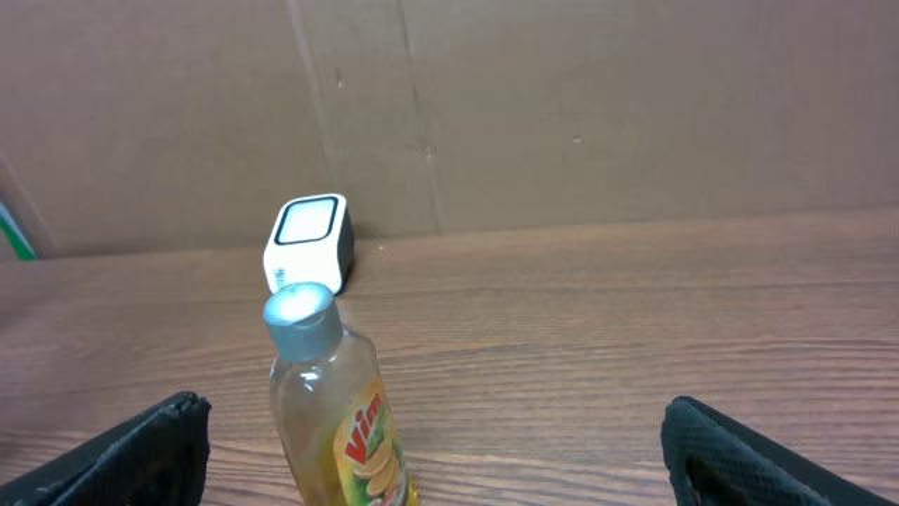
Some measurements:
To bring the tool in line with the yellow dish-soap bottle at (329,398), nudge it left.
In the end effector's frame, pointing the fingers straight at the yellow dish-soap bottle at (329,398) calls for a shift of 5.5 cm left and 7.9 cm down.
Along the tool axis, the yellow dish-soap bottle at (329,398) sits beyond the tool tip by 9.2 cm.
